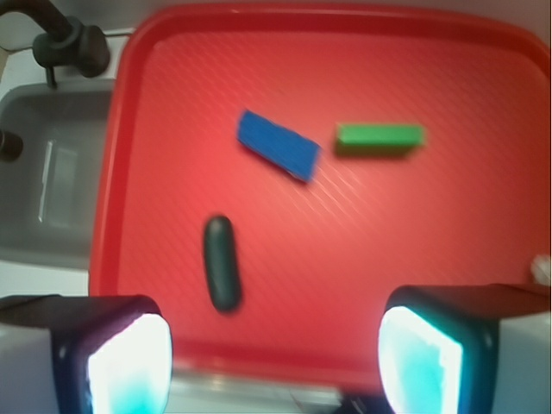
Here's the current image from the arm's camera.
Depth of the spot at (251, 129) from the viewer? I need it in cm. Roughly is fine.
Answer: The camera is 23 centimetres from the spot at (251, 129).
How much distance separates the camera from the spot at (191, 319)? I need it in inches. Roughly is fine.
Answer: The camera is 9 inches from the spot at (191, 319).
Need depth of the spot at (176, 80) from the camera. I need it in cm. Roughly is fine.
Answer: It's roughly 25 centimetres from the lens.
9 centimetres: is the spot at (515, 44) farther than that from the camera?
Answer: yes
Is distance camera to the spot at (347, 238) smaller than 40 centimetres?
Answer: yes
